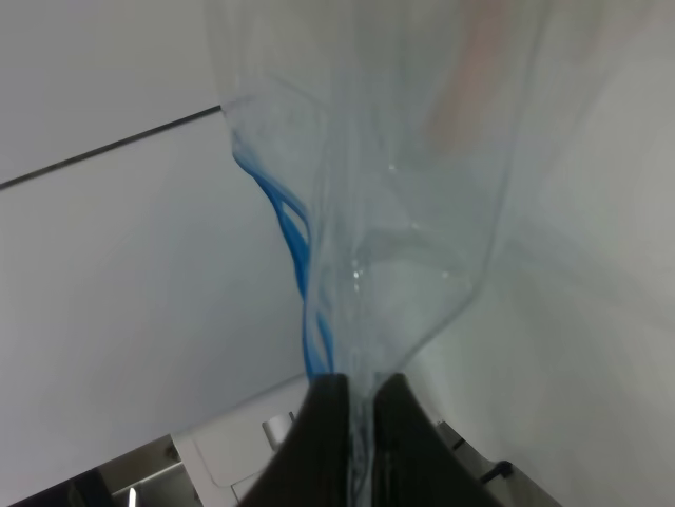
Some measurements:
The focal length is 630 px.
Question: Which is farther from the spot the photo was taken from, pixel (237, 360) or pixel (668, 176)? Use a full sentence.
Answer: Of pixel (237, 360) and pixel (668, 176), the one with the larger depth is pixel (237, 360).

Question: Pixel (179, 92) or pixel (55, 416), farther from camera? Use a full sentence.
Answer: Of pixel (179, 92) and pixel (55, 416), the camera is farther from pixel (55, 416).

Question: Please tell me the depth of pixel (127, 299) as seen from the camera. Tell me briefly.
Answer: The scene depth at pixel (127, 299) is 71.6 cm.

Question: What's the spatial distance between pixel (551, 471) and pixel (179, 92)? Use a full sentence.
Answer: A string stretched from pixel (551, 471) to pixel (179, 92) would measure 47.2 cm.

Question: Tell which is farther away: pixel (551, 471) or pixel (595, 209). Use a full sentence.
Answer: Of pixel (551, 471) and pixel (595, 209), the more remote from the camera is pixel (551, 471).

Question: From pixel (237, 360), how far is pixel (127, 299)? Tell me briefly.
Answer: The 3D distance between pixel (237, 360) and pixel (127, 299) comes to 15.7 cm.

